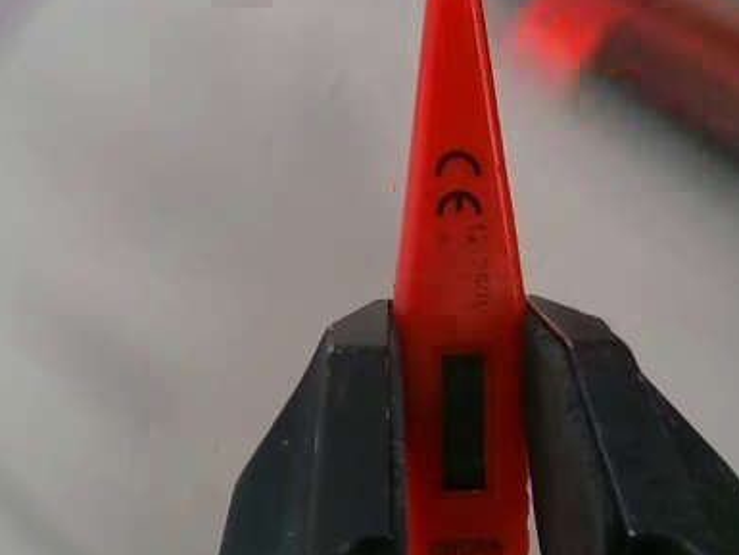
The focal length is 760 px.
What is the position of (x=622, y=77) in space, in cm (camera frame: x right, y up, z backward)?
(5.4, 4.2, -15.9)

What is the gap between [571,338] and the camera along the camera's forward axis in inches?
3.23

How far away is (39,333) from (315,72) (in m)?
0.089

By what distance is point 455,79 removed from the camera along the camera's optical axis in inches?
3.59

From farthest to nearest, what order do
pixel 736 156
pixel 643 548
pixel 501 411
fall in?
pixel 736 156
pixel 501 411
pixel 643 548

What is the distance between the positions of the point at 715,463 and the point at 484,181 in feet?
0.134

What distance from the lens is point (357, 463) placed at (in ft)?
0.216

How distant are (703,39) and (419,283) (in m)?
0.108

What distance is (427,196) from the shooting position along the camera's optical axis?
0.296 ft

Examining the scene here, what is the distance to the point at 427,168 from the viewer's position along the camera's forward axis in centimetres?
9.1

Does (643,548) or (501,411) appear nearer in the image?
(643,548)

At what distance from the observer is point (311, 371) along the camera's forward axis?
0.082 metres

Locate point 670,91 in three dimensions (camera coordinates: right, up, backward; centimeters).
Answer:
(6.3, 3.9, -15.6)

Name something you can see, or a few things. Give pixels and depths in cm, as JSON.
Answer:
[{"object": "slim all-orange screwdriver", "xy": [453, 235], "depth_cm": 9.0}]

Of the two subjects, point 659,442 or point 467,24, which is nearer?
point 659,442

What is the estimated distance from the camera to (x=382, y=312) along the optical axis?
93mm

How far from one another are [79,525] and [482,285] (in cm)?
12.1

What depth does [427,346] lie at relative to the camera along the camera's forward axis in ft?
0.294
